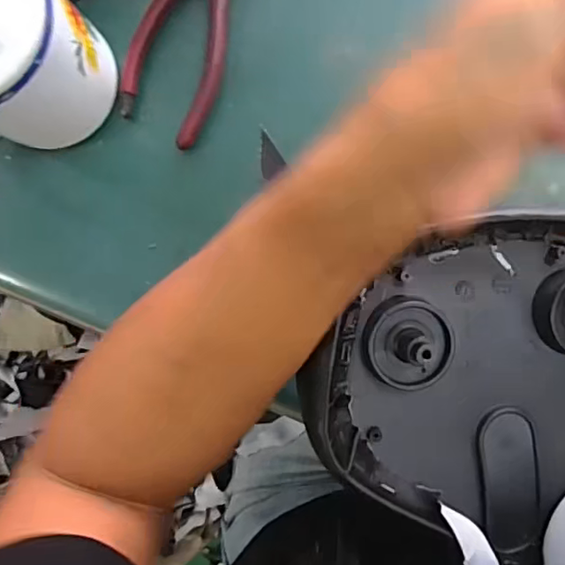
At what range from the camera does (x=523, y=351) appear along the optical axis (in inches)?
10.16

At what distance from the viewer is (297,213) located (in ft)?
0.60

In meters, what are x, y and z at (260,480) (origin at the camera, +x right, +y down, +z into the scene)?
(-0.012, 0.170, 0.472)

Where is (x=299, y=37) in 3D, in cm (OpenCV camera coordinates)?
(1.5, -14.8, 34.1)

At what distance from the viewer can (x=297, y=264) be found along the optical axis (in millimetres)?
195

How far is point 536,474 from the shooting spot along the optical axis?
0.26 m

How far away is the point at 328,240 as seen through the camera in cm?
18.5

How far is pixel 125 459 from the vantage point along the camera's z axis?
0.24 m

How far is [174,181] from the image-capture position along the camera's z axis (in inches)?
13.52

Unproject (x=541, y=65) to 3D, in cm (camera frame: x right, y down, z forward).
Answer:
(7.5, -6.2, 14.9)

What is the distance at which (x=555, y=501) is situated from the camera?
0.837 feet

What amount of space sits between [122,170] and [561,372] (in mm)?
270

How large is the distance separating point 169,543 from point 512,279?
0.87m

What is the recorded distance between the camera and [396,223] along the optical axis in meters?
0.18
